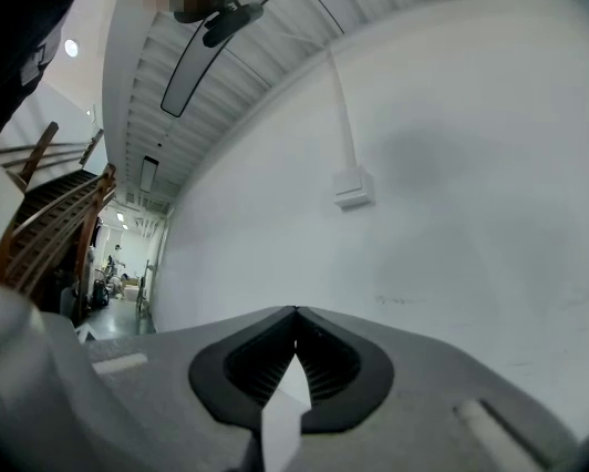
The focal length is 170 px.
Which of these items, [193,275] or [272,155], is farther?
[193,275]

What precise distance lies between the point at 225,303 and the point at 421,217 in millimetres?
786

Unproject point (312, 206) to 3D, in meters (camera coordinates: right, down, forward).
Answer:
(0.055, -0.088, 0.489)

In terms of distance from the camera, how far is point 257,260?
0.61m

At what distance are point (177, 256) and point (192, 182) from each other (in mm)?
1010

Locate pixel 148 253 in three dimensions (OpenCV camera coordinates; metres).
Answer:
(-3.263, 0.432, 3.043)

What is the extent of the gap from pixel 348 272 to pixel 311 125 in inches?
22.36

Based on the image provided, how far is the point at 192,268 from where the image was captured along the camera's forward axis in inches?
43.98

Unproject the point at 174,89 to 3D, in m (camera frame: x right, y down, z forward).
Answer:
(-0.855, -1.012, 0.757)

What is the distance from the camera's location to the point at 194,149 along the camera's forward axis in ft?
5.92

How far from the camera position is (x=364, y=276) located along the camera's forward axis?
346 millimetres

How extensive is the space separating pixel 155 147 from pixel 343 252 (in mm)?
2719

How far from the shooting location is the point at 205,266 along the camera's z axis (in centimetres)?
94.8

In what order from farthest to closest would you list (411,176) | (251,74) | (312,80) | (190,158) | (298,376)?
(190,158), (251,74), (312,80), (298,376), (411,176)

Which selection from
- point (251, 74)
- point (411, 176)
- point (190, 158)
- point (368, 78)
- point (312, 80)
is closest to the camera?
point (411, 176)

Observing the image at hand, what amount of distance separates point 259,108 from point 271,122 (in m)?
0.42

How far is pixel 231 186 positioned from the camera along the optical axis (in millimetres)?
947

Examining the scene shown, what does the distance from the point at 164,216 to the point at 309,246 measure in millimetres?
4096

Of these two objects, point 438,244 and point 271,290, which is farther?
point 271,290

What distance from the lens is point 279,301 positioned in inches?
19.41

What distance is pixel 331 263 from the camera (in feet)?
1.34

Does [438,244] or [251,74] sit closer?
[438,244]

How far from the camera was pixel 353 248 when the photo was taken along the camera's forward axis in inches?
14.87
